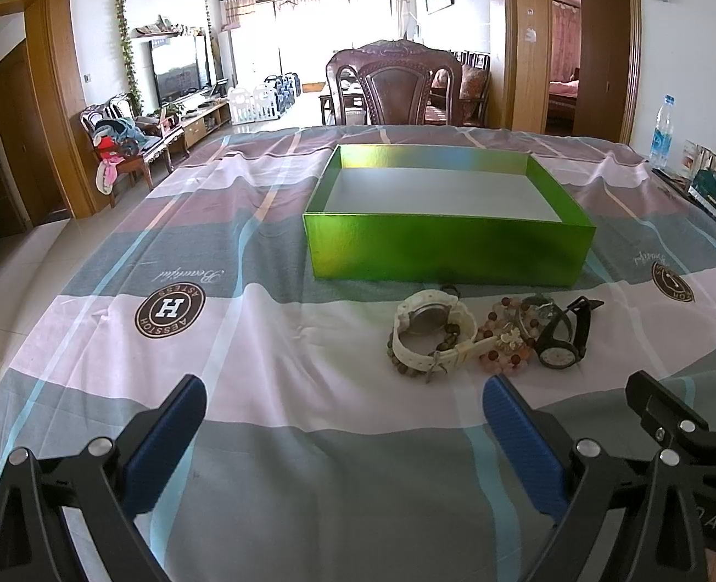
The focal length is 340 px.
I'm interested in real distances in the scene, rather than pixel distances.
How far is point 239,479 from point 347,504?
0.229 feet

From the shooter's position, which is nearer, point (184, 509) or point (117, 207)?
point (184, 509)

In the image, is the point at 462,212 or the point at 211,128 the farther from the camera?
the point at 211,128

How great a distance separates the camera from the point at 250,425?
0.213 metres

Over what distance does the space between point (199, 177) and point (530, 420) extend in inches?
26.37

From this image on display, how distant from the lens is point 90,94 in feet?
6.676

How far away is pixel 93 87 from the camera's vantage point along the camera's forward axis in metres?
2.050

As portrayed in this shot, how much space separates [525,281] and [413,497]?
22.8cm

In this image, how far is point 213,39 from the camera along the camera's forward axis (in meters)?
4.007

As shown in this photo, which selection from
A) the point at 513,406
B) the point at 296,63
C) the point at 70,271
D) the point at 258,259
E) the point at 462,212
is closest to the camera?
the point at 513,406

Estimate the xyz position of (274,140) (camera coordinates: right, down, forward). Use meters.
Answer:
(-0.194, -0.353, 0.723)

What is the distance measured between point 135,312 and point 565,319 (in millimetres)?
426

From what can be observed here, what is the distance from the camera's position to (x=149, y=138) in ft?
7.998

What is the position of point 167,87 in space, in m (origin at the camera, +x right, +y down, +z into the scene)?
(-2.409, -2.583, 3.216)

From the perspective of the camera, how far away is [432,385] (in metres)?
0.235

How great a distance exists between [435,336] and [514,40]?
2.373 m

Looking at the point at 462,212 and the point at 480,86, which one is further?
the point at 480,86

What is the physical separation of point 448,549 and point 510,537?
3.8 centimetres

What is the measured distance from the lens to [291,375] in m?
0.242

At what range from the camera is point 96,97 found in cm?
213.2

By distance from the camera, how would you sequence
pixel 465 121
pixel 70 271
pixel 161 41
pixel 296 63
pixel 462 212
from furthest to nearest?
pixel 296 63 → pixel 161 41 → pixel 465 121 → pixel 70 271 → pixel 462 212

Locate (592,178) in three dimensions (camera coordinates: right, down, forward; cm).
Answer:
(47.3, -21.9, 52.8)

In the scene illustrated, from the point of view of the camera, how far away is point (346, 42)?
4431mm
